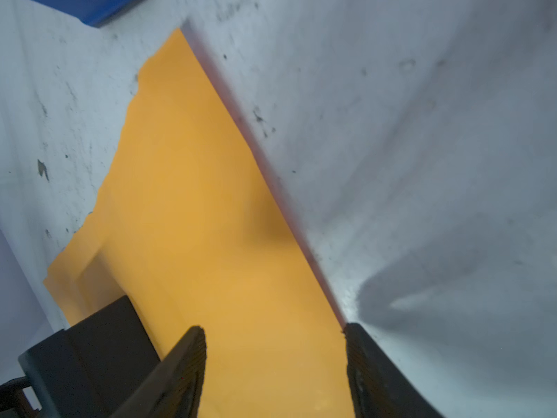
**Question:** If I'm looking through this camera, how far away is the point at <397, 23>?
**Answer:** 6.8 cm.

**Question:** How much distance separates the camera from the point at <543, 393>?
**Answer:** 7.7 cm.

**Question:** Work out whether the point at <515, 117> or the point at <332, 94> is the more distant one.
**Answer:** The point at <332, 94>.

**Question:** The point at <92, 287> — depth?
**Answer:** 29.5 cm.

